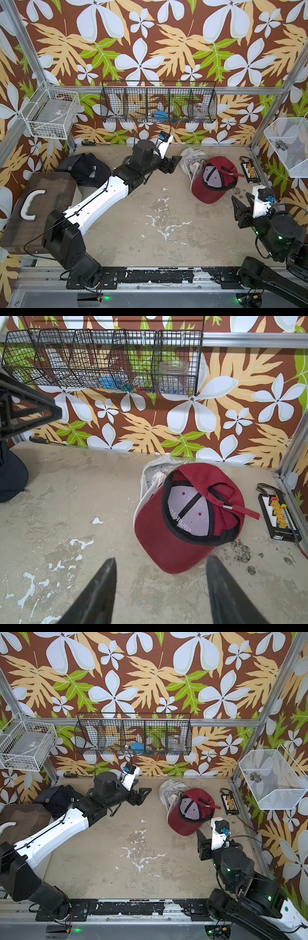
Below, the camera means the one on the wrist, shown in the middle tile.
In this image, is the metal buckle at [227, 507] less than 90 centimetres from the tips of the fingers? Yes.
